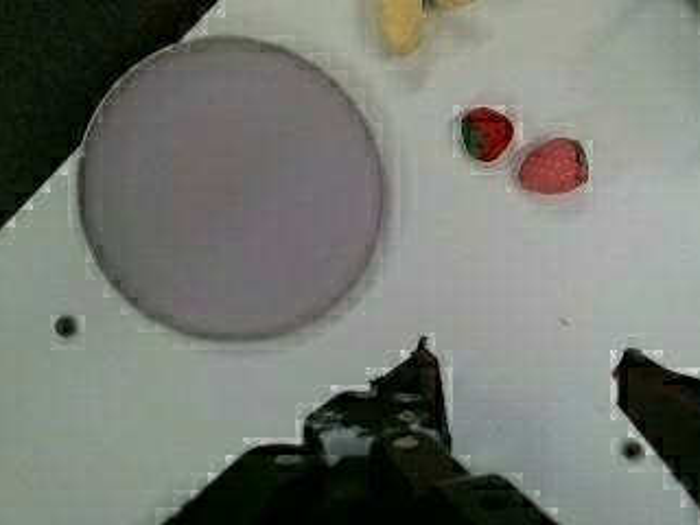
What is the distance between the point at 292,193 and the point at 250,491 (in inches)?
17.64

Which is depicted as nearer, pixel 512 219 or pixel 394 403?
pixel 394 403

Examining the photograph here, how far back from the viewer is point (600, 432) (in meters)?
0.548

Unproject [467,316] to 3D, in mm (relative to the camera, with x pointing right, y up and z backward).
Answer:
(97, -45, -555)

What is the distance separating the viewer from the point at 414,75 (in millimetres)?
555

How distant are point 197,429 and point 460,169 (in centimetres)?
30.4

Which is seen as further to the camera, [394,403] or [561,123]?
[561,123]

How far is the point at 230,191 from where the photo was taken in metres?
0.538

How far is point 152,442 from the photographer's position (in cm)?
56.6

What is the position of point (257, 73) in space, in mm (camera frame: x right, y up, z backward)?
(-72, 148, -533)

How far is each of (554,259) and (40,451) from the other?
44.9 centimetres

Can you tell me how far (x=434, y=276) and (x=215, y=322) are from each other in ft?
0.587

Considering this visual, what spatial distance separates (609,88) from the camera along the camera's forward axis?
551 mm

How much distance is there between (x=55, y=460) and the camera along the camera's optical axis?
1.871 feet

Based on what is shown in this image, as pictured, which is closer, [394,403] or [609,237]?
[394,403]

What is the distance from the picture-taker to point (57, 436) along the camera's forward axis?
1.872 feet

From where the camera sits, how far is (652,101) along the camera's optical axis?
0.550 m

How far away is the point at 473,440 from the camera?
0.553 m

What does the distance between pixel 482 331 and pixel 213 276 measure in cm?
22.2

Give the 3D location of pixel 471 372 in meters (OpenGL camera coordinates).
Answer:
(0.100, -0.092, -0.554)

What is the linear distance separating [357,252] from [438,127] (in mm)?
125
